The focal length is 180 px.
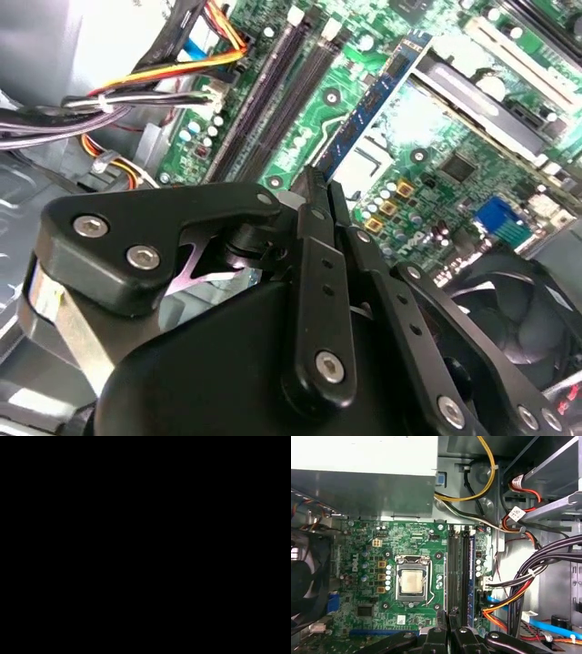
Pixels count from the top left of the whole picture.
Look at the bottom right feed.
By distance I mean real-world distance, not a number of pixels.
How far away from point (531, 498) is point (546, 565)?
0.399ft

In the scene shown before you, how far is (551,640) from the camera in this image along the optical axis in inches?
8.26

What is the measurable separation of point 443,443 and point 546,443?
5.16 inches

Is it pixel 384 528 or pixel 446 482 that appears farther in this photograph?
pixel 446 482

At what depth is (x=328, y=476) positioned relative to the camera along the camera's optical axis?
137 mm

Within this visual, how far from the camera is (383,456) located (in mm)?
128

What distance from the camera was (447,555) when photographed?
0.27 m

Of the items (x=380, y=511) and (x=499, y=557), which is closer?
(x=380, y=511)

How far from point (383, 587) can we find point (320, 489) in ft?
0.48

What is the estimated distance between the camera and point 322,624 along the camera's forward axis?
23.3cm

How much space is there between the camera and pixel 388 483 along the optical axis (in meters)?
0.15

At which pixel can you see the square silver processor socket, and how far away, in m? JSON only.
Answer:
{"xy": [412, 583], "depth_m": 0.259}

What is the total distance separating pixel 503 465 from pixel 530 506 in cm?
7.9

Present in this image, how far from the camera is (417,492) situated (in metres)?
0.17

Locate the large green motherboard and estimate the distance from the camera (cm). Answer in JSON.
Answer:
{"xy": [381, 540], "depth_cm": 26.6}

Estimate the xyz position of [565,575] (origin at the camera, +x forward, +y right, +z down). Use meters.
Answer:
(0.298, 0.217, 0.047)

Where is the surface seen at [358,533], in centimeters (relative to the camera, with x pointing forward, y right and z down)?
(26.5, -11.4, -2.1)

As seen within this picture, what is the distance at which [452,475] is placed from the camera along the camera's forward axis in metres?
0.29
